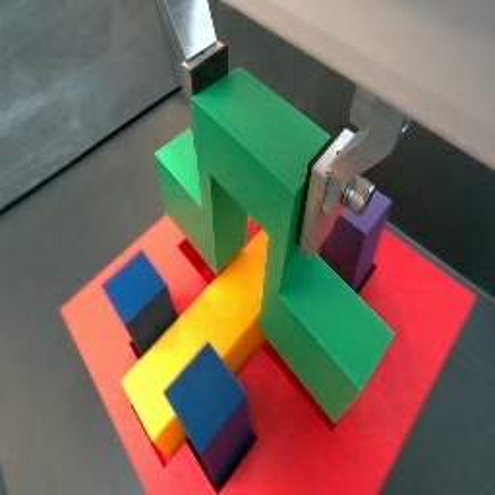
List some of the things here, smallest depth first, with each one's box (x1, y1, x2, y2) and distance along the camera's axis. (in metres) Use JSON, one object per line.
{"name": "blue block", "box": [164, 344, 253, 489], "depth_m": 0.146}
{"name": "blue block", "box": [104, 251, 176, 354], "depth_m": 0.181}
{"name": "red square board", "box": [62, 217, 474, 495], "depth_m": 0.182}
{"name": "yellow block", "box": [122, 232, 267, 456], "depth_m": 0.199}
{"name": "purple block", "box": [321, 191, 393, 290], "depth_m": 0.205}

